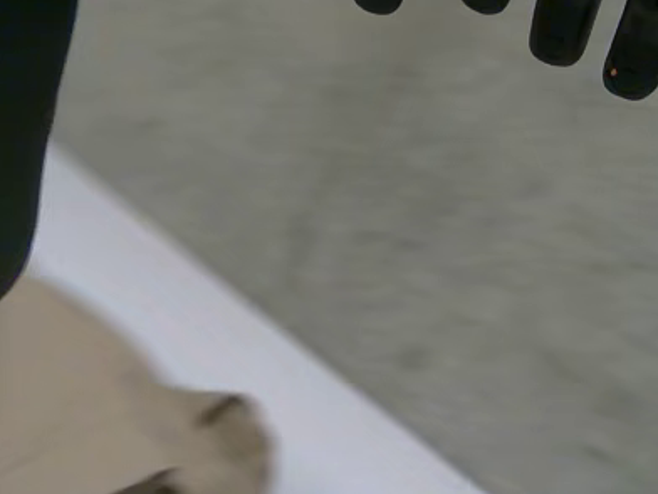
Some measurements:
- Euclidean the point at <484, 202>–the point at <391, 493> (mm): 296
- the point at <396, 210> → the point at <635, 219> length (mm): 235
- viewer distance to the point at <635, 219> (mm): 612
- the point at <297, 262> depth estimate (mm): 752
- the point at <484, 202> camera range (mm): 665
- the point at <517, 101> range from camera (mm): 642
